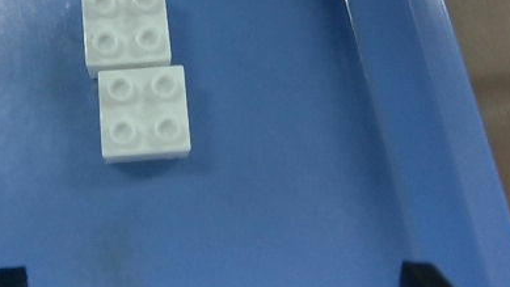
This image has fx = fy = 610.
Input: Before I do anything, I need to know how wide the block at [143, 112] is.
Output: 3.1 cm.
